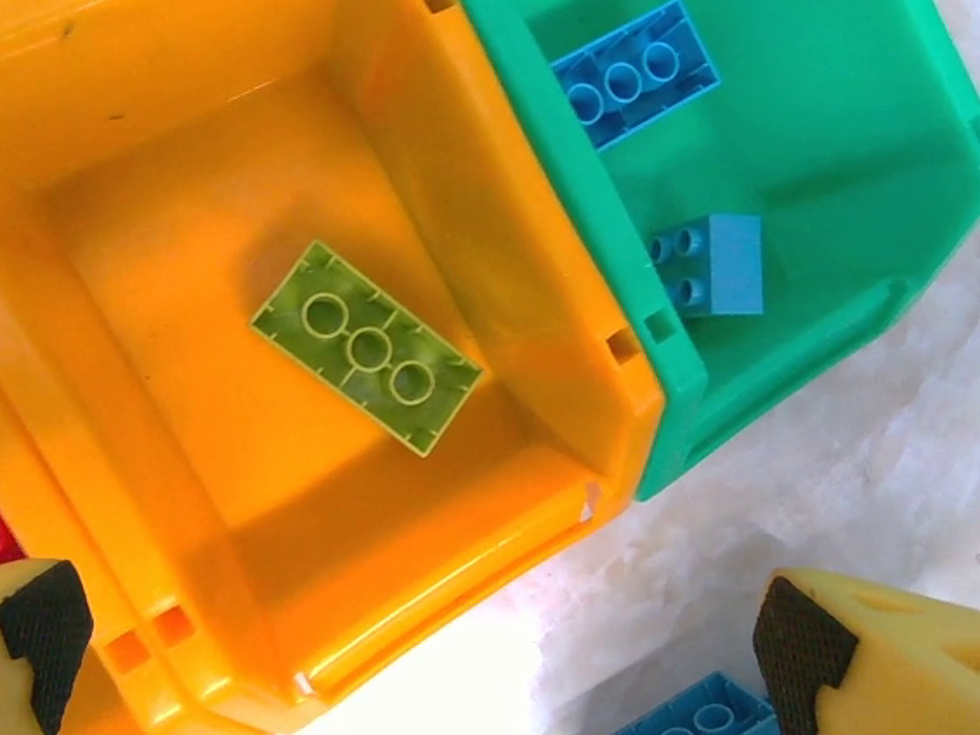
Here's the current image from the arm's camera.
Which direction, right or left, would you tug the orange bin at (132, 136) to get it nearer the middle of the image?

right

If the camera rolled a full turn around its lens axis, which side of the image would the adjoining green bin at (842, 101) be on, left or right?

right

